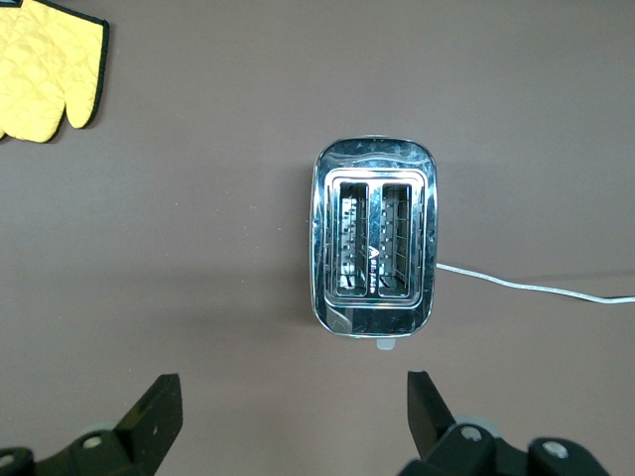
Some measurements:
what is distance between the surface at (526,194) and the surface at (449,205) Around 12.7 cm, point to point.
Could you estimate how far the surface at (449,205) is from the camera? Roughly 63.8 cm.
What's the depth of the toaster seen at (374,253) in this frame? The toaster seen at (374,253) sits about 46.5 cm away.
Estimate the distance that separates the surface at (254,336) and the toaster seen at (374,253). approx 30.7 cm
Distance of the surface at (259,34) from the lens? Close to 63.2 cm.
Between the surface at (526,194) and the surface at (340,313), what's closest to the camera? Looks like the surface at (340,313).
Distance of the surface at (306,364) relative to the surface at (283,446)? That's roughly 15.6 cm.
